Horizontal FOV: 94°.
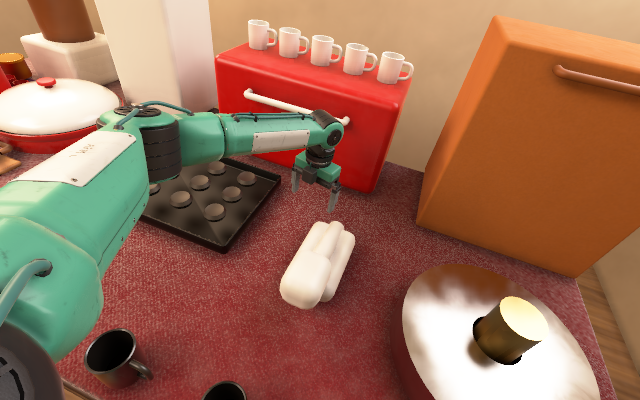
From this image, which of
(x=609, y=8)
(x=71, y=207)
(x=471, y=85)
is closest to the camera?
(x=71, y=207)

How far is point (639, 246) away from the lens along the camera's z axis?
171.0 cm

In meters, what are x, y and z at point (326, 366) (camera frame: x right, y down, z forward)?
(0.013, 0.344, 0.620)

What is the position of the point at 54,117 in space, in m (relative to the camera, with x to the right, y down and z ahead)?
(-0.850, -0.264, 0.959)

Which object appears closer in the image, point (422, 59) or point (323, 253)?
point (323, 253)

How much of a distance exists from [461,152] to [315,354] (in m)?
0.599

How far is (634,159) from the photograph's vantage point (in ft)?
2.123

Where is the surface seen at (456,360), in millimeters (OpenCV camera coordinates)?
(262, 308, 575)

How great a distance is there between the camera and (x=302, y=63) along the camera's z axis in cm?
96.1

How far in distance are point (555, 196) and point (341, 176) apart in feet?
1.933

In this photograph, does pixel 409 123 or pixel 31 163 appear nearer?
pixel 31 163

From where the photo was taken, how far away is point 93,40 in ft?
4.284

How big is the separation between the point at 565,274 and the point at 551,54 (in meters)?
0.639

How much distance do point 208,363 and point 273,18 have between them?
197.5 cm

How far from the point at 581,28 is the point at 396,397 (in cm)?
184.5

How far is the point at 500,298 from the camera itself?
0.695m

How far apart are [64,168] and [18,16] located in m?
2.901

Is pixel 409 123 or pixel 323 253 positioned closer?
pixel 323 253

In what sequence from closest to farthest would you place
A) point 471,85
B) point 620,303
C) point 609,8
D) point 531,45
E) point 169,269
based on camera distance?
1. point 531,45
2. point 169,269
3. point 471,85
4. point 609,8
5. point 620,303

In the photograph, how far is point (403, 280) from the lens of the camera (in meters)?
0.803

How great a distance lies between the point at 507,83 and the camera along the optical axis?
2.114ft

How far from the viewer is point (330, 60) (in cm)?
95.7

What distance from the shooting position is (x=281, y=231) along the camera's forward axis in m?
0.875
